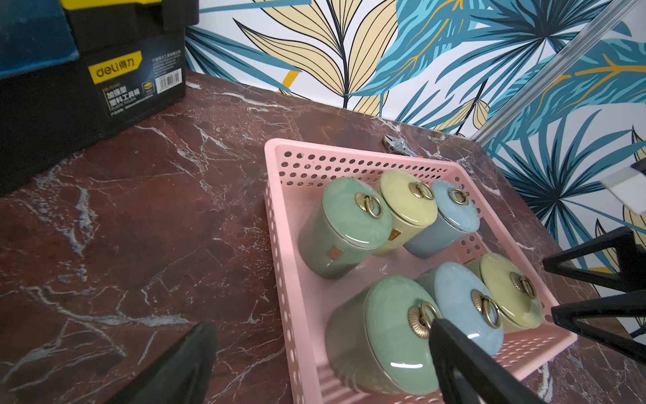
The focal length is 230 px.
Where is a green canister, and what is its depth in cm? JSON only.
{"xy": [346, 229], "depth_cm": 20.8}
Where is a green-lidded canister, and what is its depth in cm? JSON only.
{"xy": [409, 197], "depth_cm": 26.2}
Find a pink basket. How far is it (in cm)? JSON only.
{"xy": [303, 166], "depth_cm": 28.0}
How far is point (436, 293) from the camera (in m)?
0.212
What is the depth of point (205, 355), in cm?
8.7
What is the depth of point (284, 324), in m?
0.211
